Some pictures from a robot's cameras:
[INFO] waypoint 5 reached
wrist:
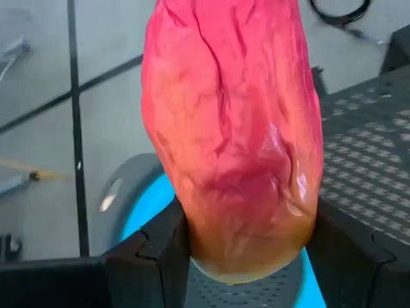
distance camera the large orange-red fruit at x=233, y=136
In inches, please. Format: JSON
{"estimate_in": 3.1}
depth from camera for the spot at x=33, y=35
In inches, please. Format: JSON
{"estimate_in": 89.9}
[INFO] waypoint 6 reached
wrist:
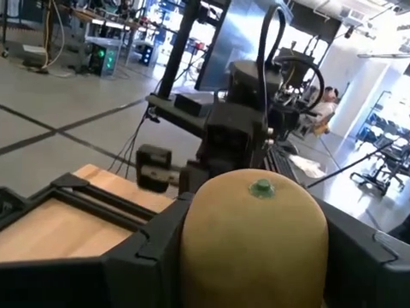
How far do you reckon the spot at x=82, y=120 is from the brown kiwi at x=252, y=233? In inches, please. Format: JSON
{"estimate_in": 130.6}
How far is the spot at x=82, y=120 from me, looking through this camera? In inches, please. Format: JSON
{"estimate_in": 121.4}
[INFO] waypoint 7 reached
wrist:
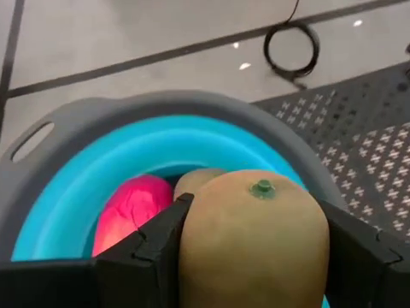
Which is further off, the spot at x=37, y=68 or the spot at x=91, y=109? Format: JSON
{"estimate": "spot at x=37, y=68"}
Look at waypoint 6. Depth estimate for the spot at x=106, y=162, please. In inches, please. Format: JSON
{"estimate_in": 97.9}
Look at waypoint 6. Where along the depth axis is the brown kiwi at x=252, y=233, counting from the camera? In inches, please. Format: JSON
{"estimate_in": 2.9}
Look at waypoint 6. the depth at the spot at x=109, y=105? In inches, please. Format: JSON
{"estimate_in": 146.4}
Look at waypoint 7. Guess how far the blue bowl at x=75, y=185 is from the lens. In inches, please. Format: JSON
{"estimate_in": 7.7}
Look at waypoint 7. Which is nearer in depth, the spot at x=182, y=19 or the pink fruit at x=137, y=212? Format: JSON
{"estimate": "pink fruit at x=137, y=212"}
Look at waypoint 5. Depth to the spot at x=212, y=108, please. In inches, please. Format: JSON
{"estimate_in": 3.1}
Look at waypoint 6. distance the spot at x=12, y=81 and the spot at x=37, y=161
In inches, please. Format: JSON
{"estimate_in": 68.2}
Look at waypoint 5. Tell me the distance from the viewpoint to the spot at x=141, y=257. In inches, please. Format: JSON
{"estimate_in": 2.4}
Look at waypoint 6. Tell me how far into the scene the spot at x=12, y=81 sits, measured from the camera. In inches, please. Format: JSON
{"estimate_in": 130.6}
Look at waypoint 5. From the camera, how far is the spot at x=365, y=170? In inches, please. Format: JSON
{"estimate_in": 9.7}
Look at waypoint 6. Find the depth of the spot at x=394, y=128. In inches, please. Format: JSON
{"estimate_in": 180.5}
